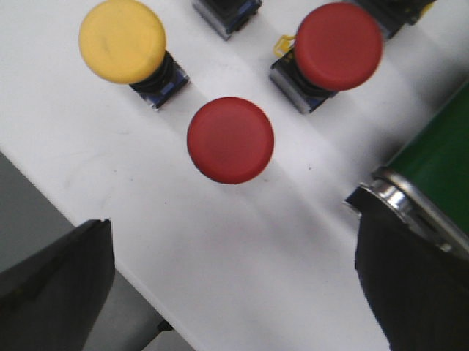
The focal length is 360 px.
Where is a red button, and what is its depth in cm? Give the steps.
Pixel: (230, 140)
Opposite edges: (187, 140), (274, 140)
Size in pixels = 274 - 187 = 87 px
Physical size ≈ 3.8 cm
Distance from the camera = focal length × physical size / size in pixels = 360 × 3.8 / 87 = 15.7 cm
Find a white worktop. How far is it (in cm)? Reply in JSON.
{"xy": [146, 212], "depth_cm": 23.0}
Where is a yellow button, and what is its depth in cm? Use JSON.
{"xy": [122, 40], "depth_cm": 15.9}
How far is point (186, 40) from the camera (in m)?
0.235
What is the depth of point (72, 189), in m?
0.231
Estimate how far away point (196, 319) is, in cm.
22.8
